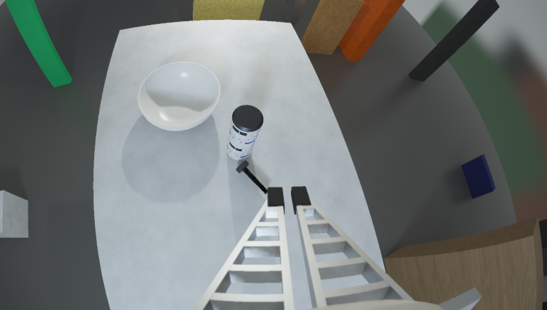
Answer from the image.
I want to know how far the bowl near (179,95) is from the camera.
48.6 cm

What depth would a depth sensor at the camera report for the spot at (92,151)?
104.7 cm

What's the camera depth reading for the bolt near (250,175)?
44.2 cm

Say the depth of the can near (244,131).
35.1 cm

